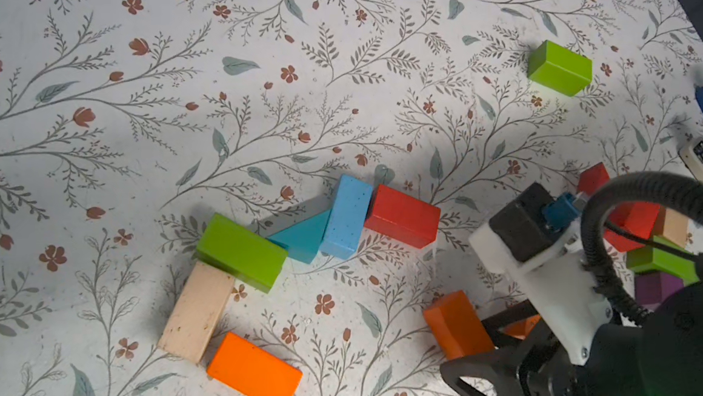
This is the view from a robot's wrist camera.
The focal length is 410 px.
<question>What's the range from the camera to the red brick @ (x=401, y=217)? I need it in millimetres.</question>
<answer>Maybe 335 millimetres.</answer>
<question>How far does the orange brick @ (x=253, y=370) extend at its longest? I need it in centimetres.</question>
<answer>I'd put the orange brick @ (x=253, y=370) at 5.8 centimetres.</answer>
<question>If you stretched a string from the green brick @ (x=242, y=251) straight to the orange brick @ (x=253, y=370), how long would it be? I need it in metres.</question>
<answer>Roughly 0.077 metres.</answer>
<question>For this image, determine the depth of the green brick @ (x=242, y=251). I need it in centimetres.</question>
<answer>Around 29.1 centimetres.</answer>
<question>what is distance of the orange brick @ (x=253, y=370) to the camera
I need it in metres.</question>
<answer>Looks like 0.273 metres.</answer>
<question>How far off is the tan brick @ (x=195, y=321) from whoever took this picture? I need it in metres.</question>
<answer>Looks like 0.272 metres.</answer>
